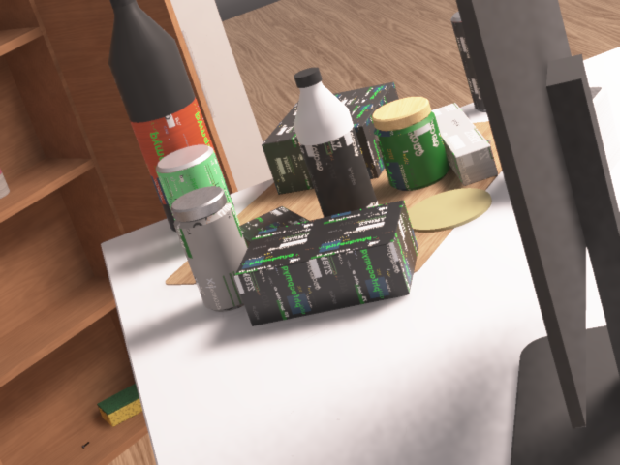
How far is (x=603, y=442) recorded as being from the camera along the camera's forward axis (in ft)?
3.326

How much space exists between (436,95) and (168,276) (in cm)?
266.5

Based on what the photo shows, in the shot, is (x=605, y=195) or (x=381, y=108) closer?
(x=605, y=195)

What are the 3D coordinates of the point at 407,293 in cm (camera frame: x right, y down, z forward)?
(9.8, 6.1, 136.1)

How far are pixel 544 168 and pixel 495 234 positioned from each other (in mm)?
581

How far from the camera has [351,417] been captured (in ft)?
3.876

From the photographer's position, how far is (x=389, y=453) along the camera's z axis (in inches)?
43.64

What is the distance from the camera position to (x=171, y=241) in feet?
5.630

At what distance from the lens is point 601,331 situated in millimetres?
1163

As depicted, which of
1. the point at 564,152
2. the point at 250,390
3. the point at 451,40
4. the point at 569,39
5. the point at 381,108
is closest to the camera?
the point at 564,152

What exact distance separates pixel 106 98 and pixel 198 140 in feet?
2.848

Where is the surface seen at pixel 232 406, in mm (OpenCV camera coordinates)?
(-72, 163, 1266)

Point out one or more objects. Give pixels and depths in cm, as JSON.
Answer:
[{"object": "coaster", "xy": [449, 209], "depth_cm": 152.0}, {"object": "bottle", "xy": [154, 90], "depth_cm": 165.5}]

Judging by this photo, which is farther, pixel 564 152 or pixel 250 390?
pixel 250 390

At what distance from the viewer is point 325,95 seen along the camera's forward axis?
4.991 feet

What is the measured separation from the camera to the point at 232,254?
56.77 inches

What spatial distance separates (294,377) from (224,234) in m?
0.217

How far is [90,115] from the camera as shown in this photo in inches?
101.12
